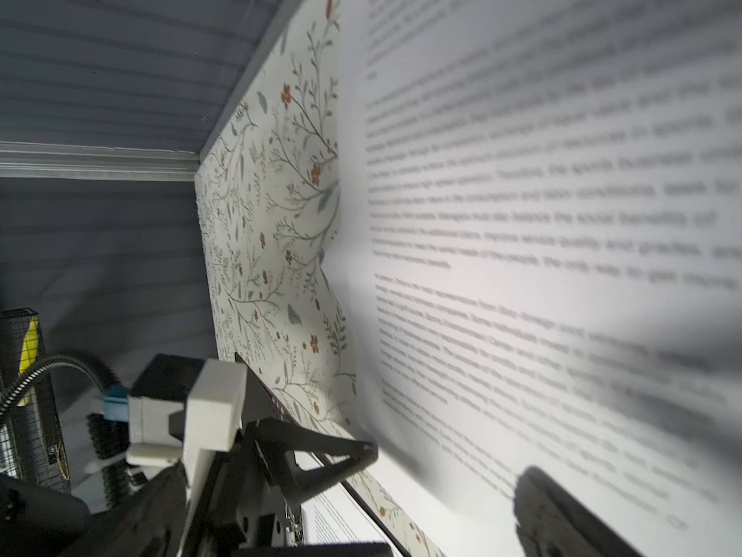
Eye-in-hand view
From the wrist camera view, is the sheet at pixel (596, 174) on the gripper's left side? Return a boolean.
False
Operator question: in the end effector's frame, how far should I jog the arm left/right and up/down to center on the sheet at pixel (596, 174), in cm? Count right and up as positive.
7.5, 7.2
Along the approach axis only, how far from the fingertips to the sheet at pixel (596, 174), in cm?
4.5
